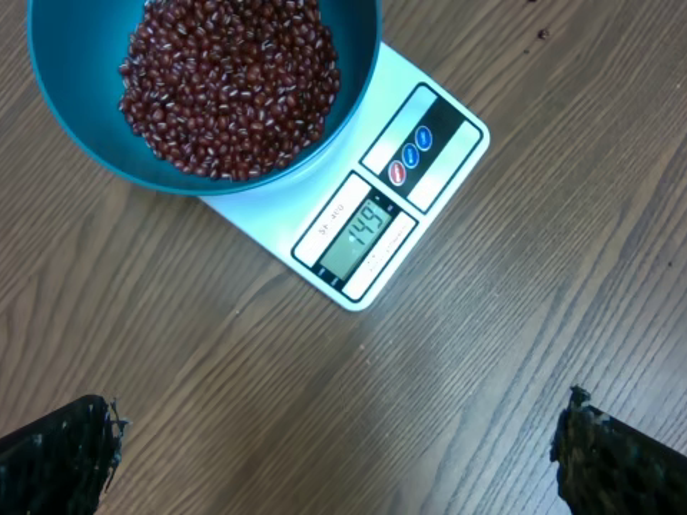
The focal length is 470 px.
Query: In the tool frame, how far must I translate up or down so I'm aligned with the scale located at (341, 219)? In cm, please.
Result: down: 3.7 cm
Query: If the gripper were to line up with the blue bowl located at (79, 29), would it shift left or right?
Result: left
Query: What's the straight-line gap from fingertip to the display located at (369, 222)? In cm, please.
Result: 21.4 cm
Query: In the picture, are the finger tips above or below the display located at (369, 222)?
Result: below
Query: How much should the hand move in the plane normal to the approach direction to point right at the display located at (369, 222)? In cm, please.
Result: right: 1.8 cm, down: 3.9 cm
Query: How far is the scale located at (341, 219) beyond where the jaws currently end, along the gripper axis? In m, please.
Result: 0.209 m
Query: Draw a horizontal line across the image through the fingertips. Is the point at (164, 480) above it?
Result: no
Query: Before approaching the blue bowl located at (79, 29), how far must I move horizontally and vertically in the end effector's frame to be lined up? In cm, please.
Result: left: 13.9 cm, up: 7.4 cm
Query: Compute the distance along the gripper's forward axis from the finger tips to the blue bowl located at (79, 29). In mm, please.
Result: 203 mm
